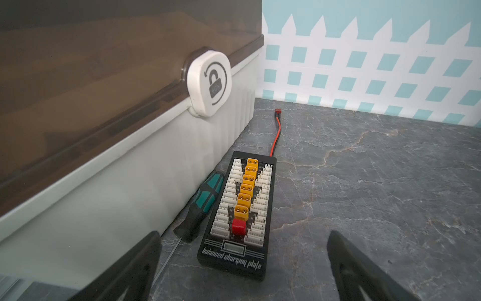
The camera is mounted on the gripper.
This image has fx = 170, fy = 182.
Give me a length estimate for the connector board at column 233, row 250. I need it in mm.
About 141 mm.
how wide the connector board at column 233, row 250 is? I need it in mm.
About 66 mm.
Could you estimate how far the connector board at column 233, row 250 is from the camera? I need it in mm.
About 164 mm.
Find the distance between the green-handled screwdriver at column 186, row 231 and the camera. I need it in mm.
About 174 mm.
